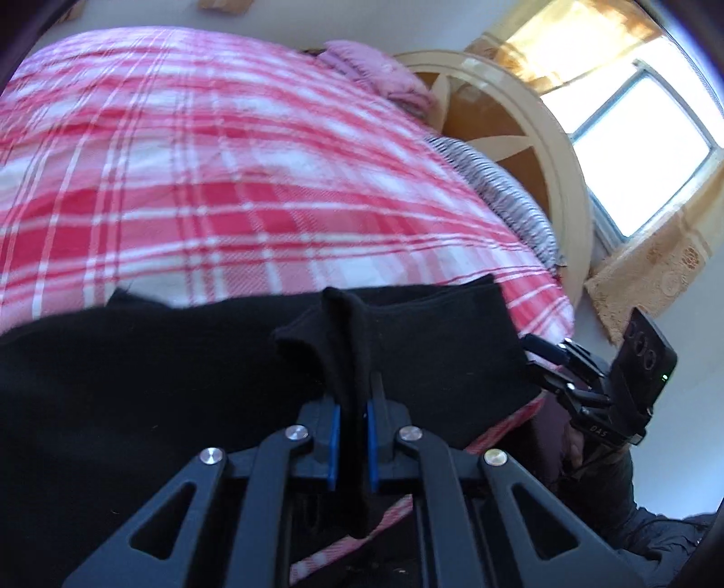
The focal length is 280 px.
sensor-to-point at (278,439) distance:
0.073 meters
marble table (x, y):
not in frame
